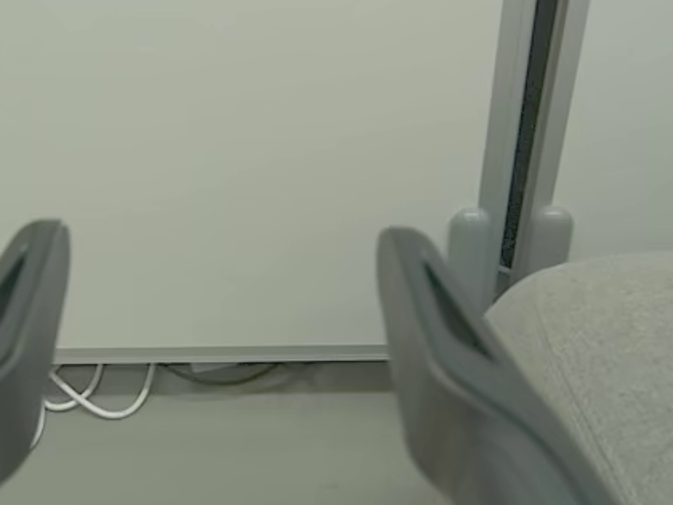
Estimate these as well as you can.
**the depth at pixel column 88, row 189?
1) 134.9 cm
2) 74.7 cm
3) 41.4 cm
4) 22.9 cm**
2)

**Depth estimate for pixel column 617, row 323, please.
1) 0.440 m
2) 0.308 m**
1)

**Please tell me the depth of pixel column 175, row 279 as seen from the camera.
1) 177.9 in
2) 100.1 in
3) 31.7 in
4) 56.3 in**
3)

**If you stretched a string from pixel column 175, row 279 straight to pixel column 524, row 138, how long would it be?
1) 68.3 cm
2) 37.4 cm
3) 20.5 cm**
2)

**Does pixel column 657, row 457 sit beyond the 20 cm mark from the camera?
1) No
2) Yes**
2)

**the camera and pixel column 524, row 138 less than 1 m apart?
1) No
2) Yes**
2)

